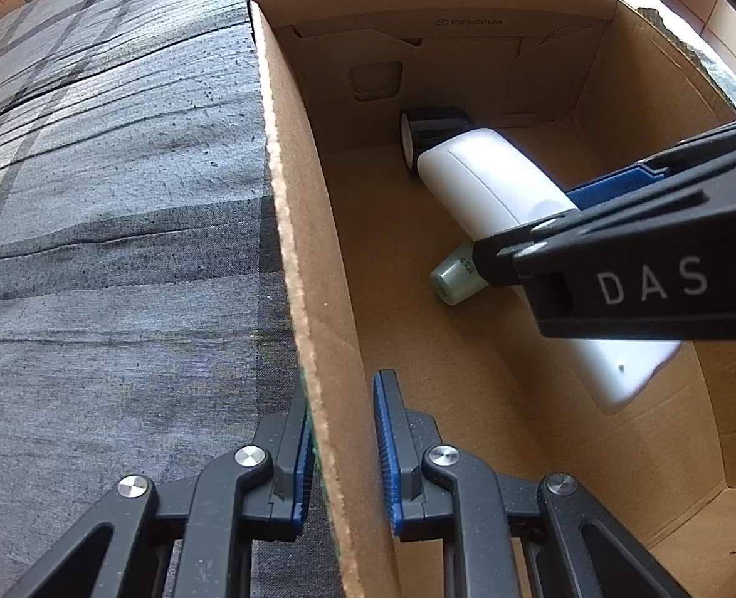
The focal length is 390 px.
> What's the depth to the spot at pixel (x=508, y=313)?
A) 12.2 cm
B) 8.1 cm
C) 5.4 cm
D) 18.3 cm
D) 18.3 cm
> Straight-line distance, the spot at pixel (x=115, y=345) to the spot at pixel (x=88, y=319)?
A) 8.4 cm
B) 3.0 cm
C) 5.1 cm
B) 3.0 cm
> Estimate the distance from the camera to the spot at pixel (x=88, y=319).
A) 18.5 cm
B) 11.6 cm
A) 18.5 cm
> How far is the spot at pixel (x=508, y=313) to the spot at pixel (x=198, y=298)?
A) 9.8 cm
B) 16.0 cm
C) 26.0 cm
B) 16.0 cm
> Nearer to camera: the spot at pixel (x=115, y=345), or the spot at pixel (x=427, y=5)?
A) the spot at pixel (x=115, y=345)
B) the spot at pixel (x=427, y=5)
B) the spot at pixel (x=427, y=5)
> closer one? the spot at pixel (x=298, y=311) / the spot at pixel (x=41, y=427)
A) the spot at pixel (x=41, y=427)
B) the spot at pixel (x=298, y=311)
B) the spot at pixel (x=298, y=311)
